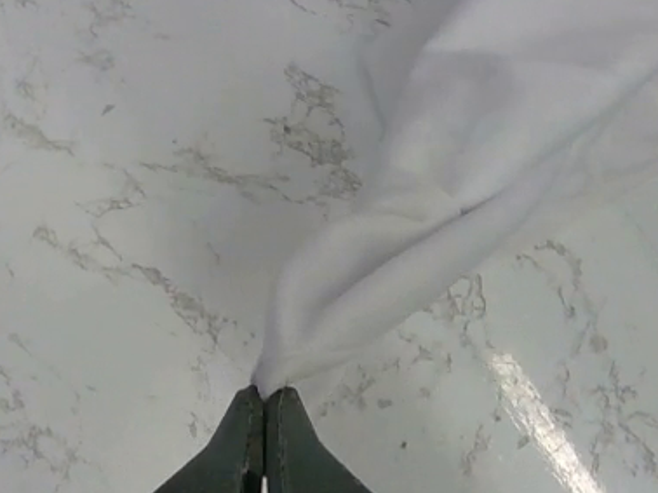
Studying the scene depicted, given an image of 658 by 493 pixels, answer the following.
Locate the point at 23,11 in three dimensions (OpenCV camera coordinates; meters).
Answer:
(-0.255, -0.196, 0.569)

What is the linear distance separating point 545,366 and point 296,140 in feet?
0.843

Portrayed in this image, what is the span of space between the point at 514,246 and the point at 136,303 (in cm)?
29.1

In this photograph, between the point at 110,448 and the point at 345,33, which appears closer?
the point at 110,448

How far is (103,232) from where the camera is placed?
1.728 feet

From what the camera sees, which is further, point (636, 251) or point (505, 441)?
point (636, 251)

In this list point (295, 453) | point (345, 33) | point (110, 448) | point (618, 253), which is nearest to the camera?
point (295, 453)

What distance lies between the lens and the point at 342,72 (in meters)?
0.566

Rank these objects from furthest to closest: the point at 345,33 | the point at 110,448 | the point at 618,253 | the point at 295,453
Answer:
1. the point at 345,33
2. the point at 618,253
3. the point at 110,448
4. the point at 295,453

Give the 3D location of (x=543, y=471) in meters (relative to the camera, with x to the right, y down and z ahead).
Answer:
(0.156, 0.164, 0.496)

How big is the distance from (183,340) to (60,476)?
5.39 inches

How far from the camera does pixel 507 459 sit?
1.632 feet

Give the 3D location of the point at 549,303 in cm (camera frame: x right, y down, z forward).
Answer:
(16.5, 4.4, 52.6)

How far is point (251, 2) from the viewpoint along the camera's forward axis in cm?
57.8

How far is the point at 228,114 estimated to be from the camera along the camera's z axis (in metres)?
0.554

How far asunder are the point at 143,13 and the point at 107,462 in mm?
364

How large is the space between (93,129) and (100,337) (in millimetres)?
168

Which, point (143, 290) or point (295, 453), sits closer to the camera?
point (295, 453)

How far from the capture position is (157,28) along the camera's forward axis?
1.869 feet

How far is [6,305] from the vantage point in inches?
20.06

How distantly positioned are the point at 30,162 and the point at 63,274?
97 millimetres

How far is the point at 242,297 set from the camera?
20.42 inches

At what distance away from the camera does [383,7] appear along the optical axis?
0.580 meters
